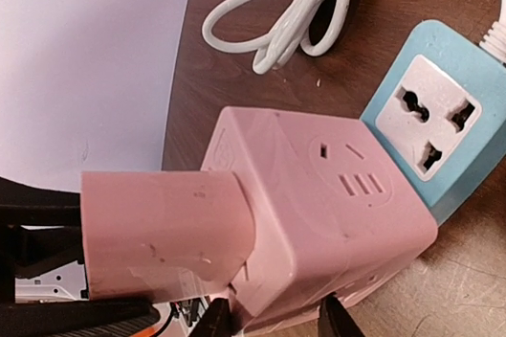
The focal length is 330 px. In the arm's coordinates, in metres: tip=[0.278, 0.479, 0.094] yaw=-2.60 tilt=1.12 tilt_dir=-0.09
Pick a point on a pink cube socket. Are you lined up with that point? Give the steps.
Pink cube socket: at (332, 199)
Going straight down, the gripper lands at: (274, 313)
Error right in the image ≈ 0.020 m
Error up in the image ≈ 0.037 m
Image right, in the arm's axes = (cos(yaw), sin(yaw)) = (cos(-2.60), sin(-2.60)) = (-0.857, -0.516)
Image up, in the arm's axes = (-sin(yaw), cos(yaw)) = (0.516, -0.857)
Move = error right × image right + error up × image up = 0.020 × (-0.857, -0.516) + 0.037 × (0.516, -0.857) = (0.002, -0.042) m
Target = tip + move = (0.278, 0.479) + (0.002, -0.042) = (0.280, 0.437) m
Length of the move = √(0.002² + (-0.042)²) = 0.042 m
Lined up (within 0.02 m)? 0.042 ≥ 0.02, so no
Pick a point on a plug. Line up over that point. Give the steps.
Plug: at (165, 233)
Going straight down, the gripper lands at: (274, 313)
Error right in the image ≈ 0.012 m (as if seen from straight overhead; perspective puts the point's pixel left of the landing spot)
Error up in the image ≈ 0.030 m
Image right, in the arm's axes = (cos(yaw), sin(yaw)) = (cos(-2.60), sin(-2.60)) = (-0.857, -0.516)
Image up, in the arm's axes = (-sin(yaw), cos(yaw)) = (0.516, -0.857)
Move = error right × image right + error up × image up = 0.012 × (-0.857, -0.516) + 0.030 × (0.516, -0.857) = (0.005, -0.032) m
Target = tip + move = (0.278, 0.479) + (0.005, -0.032) = (0.283, 0.447) m
Length of the move = √(0.005² + (-0.032)²) = 0.032 m
Lined up already (within 0.02 m)? 0.032 ≥ 0.02, so no
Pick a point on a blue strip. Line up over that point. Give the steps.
Blue strip: at (451, 117)
Going straight down, the gripper lands at: (274, 313)
Error right in the image ≈ 0.034 m
Error up in the image ≈ 0.061 m
Image right, in the arm's axes = (cos(yaw), sin(yaw)) = (cos(-2.60), sin(-2.60)) = (-0.857, -0.516)
Image up, in the arm's axes = (-sin(yaw), cos(yaw)) = (0.516, -0.857)
Move = error right × image right + error up × image up = 0.034 × (-0.857, -0.516) + 0.061 × (0.516, -0.857) = (0.002, -0.070) m
Target = tip + move = (0.278, 0.479) + (0.002, -0.070) = (0.280, 0.409) m
Length of the move = √(0.002² + (-0.070)²) = 0.070 m
Lined up already (within 0.02 m)? 0.070 ≥ 0.02, so no
